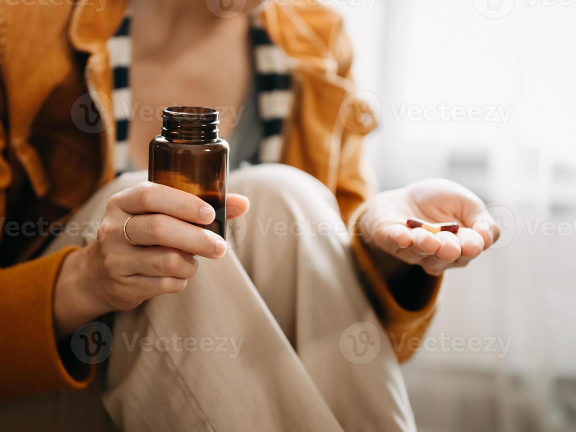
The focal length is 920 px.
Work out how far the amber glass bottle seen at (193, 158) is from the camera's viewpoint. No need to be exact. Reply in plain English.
About 68 cm from the camera.
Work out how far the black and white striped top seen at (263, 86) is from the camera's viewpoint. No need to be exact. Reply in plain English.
About 105 cm from the camera.
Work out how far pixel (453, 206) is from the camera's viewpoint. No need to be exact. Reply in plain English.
About 80 cm from the camera.
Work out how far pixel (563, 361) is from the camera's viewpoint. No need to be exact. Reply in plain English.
About 133 cm from the camera.
